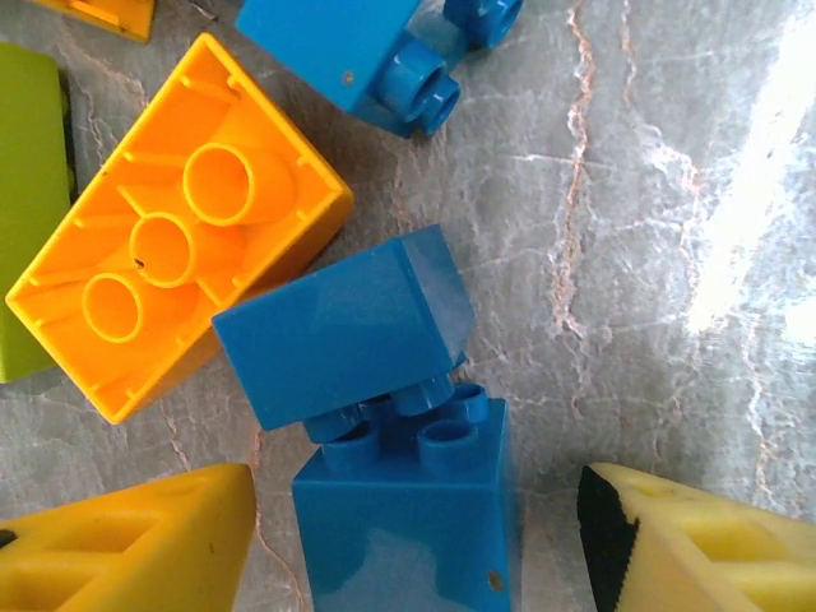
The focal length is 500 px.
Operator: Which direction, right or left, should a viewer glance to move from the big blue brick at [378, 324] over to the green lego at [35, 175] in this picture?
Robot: left
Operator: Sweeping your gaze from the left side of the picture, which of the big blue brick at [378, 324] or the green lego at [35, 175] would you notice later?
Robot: the big blue brick
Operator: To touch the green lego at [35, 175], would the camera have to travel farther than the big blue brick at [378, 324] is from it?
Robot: yes
